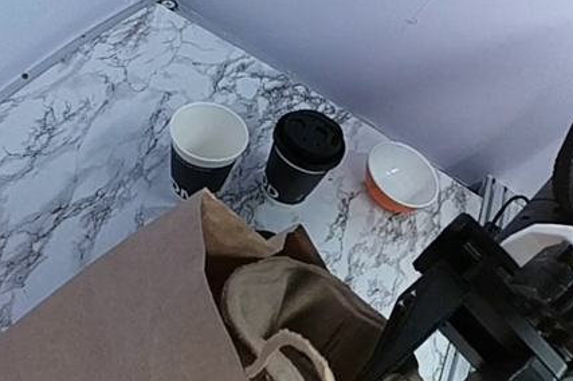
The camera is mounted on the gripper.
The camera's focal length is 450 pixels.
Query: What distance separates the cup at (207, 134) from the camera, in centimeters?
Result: about 50.3 cm
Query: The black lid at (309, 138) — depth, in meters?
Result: about 0.521 m
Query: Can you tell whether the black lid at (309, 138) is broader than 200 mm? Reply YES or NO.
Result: NO
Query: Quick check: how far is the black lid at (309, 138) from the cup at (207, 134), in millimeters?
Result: about 118 mm
